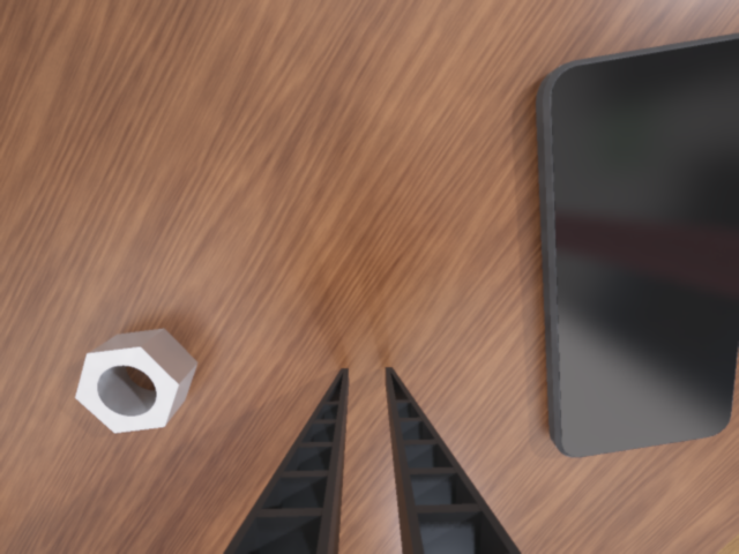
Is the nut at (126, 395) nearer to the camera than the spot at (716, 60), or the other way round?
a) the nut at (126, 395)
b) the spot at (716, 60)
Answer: b) the spot at (716, 60)
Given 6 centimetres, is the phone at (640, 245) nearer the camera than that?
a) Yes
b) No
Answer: b) No
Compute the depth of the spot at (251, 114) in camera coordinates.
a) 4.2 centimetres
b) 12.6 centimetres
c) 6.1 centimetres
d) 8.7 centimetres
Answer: b) 12.6 centimetres
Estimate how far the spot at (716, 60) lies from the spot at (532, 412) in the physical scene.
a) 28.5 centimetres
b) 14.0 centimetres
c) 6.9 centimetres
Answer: b) 14.0 centimetres
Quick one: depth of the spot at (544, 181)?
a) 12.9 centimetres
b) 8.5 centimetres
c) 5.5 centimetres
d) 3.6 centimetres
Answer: a) 12.9 centimetres
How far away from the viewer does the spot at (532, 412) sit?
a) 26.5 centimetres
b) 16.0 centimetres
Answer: b) 16.0 centimetres
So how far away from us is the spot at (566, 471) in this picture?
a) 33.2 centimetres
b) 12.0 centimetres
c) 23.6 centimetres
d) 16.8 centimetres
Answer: d) 16.8 centimetres
